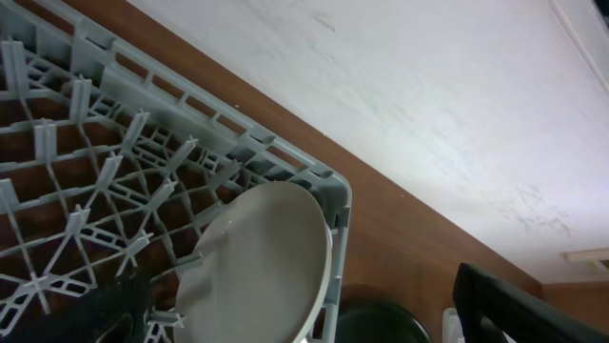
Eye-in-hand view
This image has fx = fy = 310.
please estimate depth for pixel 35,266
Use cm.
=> About 27.4cm
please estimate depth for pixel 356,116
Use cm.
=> About 53.3cm
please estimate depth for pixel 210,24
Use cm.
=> About 43.7cm
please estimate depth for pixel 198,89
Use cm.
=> About 35.2cm
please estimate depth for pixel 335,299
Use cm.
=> About 35.3cm
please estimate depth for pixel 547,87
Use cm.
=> About 41.6cm
